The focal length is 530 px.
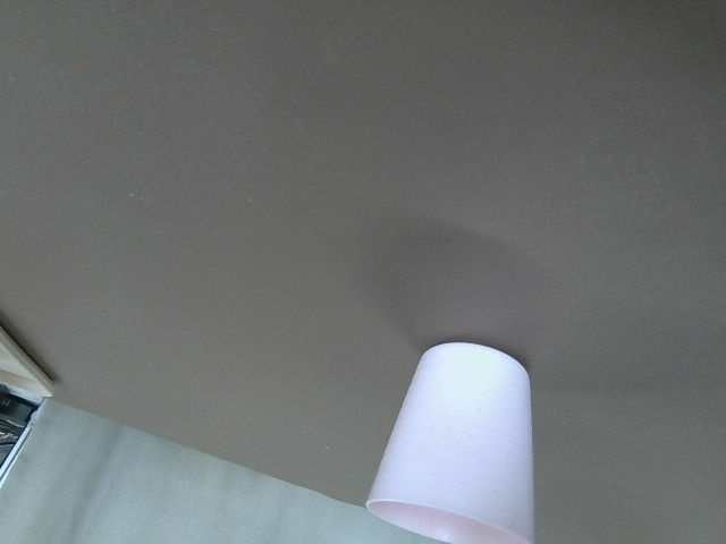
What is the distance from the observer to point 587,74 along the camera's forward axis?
0.446ft

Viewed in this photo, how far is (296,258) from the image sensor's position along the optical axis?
245 millimetres

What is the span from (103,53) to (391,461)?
0.641ft

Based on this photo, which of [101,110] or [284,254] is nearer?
[101,110]

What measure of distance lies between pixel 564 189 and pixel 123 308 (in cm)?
29.6

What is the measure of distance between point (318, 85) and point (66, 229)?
192 mm

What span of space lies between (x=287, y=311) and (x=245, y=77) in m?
0.150

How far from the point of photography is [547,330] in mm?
238

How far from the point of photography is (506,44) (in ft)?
0.444

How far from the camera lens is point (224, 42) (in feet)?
0.518

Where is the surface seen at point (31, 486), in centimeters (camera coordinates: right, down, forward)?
(-71.1, 45.4, 112.3)

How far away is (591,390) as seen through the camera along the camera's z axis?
0.273 m

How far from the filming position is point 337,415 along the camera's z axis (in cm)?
41.8

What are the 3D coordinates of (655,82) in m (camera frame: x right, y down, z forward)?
(0.073, -0.049, 0.132)

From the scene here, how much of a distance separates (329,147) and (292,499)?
1234 millimetres

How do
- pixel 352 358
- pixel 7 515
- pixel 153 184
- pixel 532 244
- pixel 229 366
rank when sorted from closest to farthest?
pixel 532 244
pixel 153 184
pixel 352 358
pixel 229 366
pixel 7 515

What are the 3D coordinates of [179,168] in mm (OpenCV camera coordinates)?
(-74, -43, 213)

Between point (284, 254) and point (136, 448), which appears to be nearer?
point (284, 254)

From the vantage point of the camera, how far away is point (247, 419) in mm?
504

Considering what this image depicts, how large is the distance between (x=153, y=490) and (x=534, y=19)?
1294mm

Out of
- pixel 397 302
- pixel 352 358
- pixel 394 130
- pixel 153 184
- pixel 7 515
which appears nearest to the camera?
pixel 394 130

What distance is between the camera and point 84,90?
0.626 feet

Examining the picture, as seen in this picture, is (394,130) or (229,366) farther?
(229,366)
